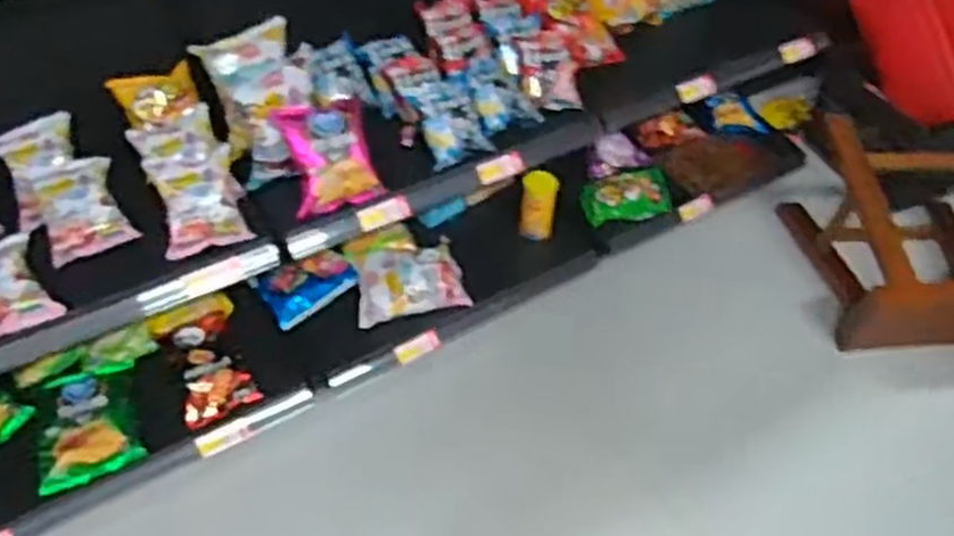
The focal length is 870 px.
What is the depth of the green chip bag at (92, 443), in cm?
159.4
